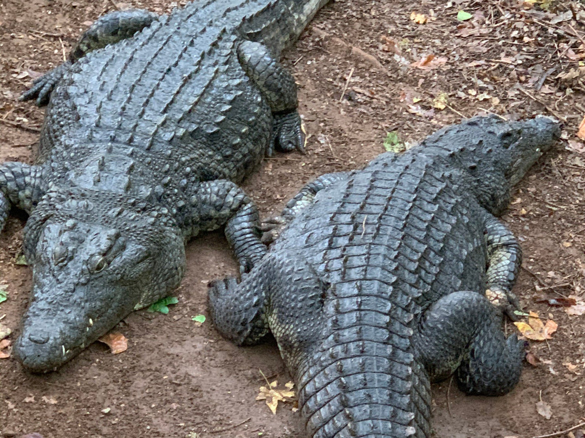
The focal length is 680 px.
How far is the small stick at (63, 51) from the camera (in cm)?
640.2
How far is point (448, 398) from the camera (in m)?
4.176
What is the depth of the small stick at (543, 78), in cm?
656.2
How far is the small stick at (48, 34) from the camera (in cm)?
655.1
